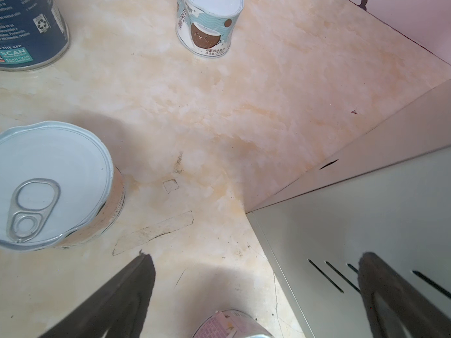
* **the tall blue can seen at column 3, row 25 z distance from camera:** 16 centimetres.
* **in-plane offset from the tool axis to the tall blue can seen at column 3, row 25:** Left by 19 centimetres, then up by 9 centimetres.
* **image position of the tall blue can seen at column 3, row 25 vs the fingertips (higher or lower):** Higher.
